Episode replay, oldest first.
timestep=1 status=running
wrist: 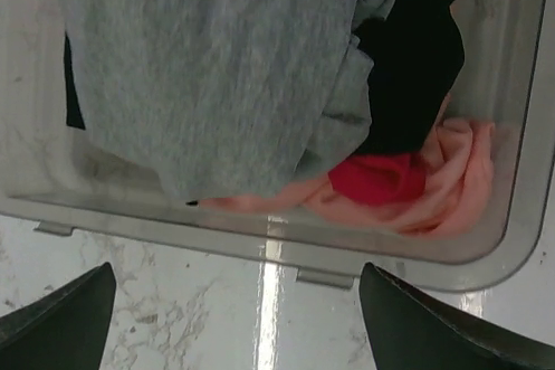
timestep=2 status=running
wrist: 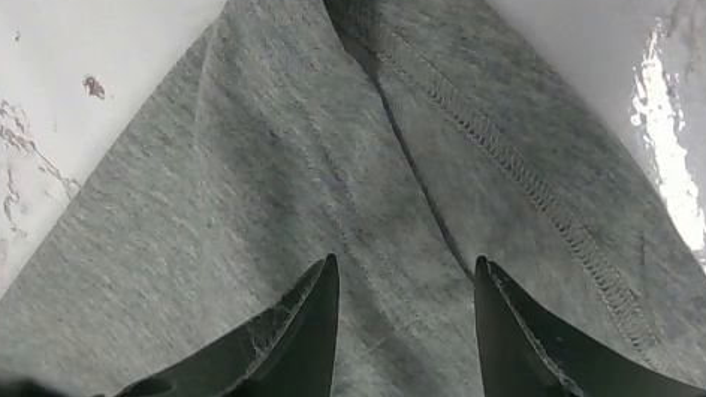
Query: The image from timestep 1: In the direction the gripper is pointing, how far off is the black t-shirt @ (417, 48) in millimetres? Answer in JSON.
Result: {"result_mm": 159}
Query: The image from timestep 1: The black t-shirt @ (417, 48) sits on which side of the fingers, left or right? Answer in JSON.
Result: {"result": "right"}
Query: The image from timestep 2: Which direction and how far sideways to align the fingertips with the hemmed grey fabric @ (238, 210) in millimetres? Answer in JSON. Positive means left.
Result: {"left_mm": 45}
